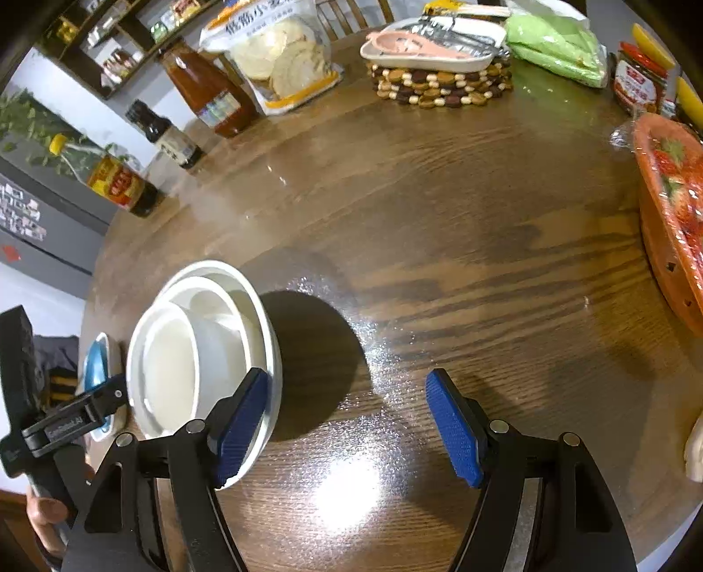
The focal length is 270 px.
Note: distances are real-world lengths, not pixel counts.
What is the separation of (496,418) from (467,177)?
16.0 cm

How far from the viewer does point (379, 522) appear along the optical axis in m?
0.12

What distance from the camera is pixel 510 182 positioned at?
155 millimetres

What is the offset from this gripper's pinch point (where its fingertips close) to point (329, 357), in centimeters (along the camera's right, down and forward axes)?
(-1.3, -0.1, 4.0)

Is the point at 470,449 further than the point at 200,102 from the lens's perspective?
No

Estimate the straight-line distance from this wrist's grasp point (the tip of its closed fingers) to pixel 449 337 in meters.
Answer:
0.06

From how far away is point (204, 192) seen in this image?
0.29 m

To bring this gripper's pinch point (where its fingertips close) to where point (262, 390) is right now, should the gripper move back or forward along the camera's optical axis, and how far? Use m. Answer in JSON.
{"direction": "back", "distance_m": 0.024}

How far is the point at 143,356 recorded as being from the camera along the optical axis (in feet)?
0.46

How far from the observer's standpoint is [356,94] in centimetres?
24.6

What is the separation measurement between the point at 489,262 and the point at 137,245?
1.609 feet

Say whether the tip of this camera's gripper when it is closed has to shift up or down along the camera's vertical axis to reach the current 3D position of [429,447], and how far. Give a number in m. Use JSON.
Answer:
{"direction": "down", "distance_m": 0.045}

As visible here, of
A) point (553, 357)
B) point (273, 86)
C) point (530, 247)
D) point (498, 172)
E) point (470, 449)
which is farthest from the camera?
point (273, 86)

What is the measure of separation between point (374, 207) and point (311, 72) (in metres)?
0.22

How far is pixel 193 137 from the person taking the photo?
398mm

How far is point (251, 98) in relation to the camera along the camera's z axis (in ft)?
1.05

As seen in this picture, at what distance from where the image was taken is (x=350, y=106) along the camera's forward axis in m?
0.24

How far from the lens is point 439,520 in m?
0.11

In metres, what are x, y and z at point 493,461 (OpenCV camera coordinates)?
(0.042, 0.046, 0.060)

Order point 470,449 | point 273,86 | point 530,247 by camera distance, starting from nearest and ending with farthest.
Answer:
point 470,449, point 530,247, point 273,86

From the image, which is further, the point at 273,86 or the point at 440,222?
the point at 273,86

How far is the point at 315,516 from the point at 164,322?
6.34 inches

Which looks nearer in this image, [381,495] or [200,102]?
[381,495]

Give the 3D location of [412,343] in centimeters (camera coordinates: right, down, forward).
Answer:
(3.7, 2.4, 15.3)

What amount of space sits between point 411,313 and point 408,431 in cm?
6.9

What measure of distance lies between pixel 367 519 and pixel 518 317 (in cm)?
15.2

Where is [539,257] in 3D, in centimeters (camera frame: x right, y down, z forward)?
(11.8, -2.7, 13.6)
